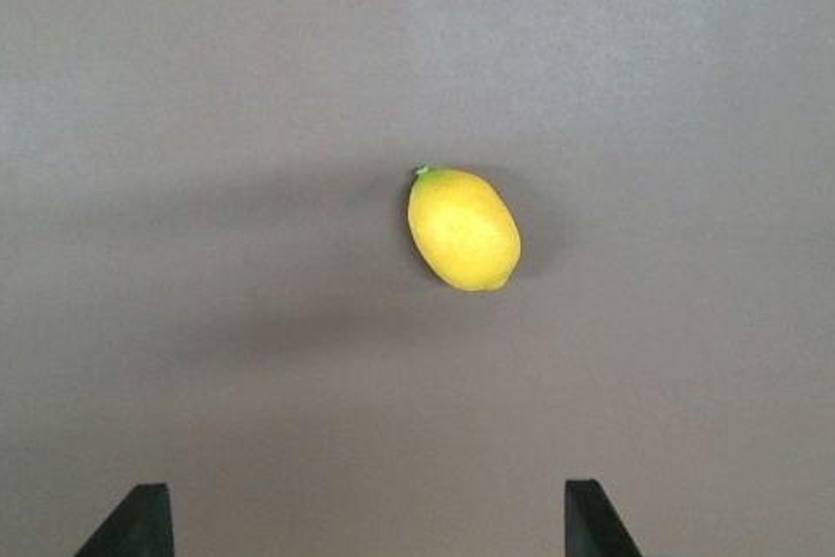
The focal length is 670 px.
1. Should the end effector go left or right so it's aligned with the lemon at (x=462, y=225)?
right
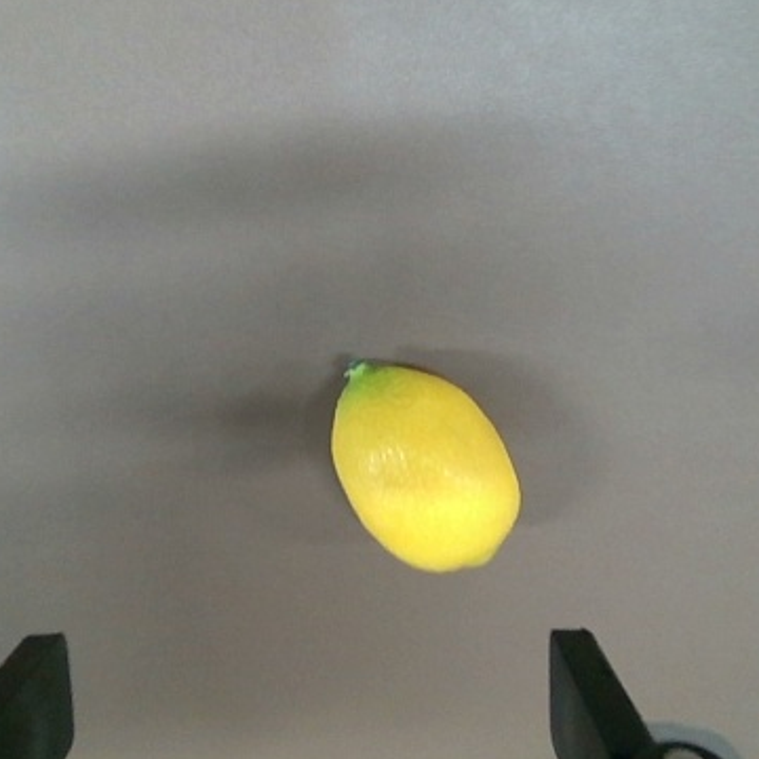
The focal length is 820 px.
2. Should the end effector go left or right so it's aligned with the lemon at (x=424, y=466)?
right
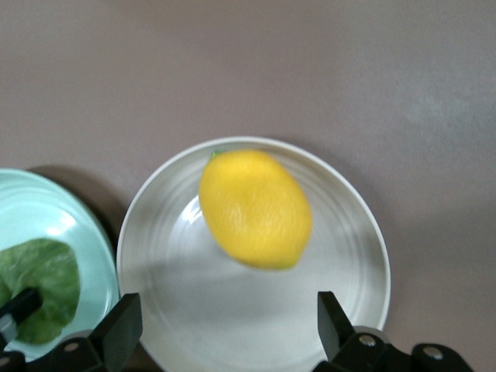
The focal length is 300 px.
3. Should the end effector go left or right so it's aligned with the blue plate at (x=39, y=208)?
left
